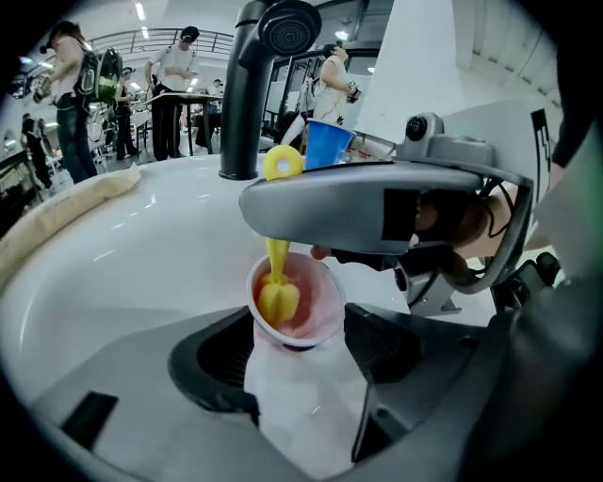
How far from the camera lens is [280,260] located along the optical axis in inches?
4.41

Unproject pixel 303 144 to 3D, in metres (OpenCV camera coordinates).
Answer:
(0.073, -1.455, 2.008)

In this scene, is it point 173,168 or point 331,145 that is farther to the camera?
point 331,145

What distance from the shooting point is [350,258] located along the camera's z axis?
133mm

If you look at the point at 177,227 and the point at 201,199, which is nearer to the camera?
the point at 177,227

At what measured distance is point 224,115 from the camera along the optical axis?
97mm

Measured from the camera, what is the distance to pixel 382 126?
1672 millimetres

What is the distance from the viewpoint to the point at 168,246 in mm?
74

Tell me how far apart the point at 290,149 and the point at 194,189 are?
97 mm

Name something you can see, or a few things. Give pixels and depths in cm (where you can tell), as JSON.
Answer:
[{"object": "yellow brush", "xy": [278, 300], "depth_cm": 10.9}, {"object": "cup", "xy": [322, 303]}]

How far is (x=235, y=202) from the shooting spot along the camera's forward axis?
0.121m

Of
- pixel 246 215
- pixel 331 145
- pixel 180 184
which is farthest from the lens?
pixel 331 145

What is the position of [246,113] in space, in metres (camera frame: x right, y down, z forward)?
(-0.047, -0.111, 0.099)

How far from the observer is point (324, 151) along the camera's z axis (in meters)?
0.177

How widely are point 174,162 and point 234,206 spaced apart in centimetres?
11.0

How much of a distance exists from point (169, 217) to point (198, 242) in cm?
3.2

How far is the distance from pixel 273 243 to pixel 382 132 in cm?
261.6

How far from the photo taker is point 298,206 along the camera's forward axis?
2.94 inches
